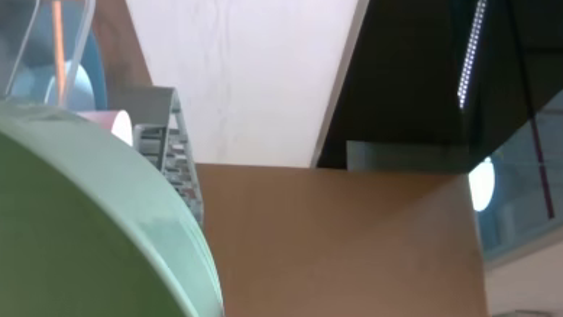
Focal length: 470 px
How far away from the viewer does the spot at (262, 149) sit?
117.7 cm.

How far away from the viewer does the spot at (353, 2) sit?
72.9 cm.

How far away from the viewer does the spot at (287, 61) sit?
85.5 cm.

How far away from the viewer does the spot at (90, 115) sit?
39.1 cm.

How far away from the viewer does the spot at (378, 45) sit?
117.4 cm.

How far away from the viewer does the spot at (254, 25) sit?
76.7 cm.

